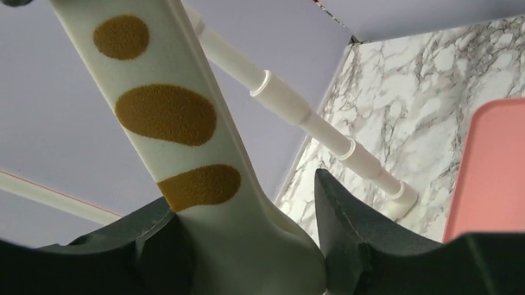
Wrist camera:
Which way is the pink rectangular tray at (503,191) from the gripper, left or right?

right

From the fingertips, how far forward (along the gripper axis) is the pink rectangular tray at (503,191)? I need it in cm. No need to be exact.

14 centimeters

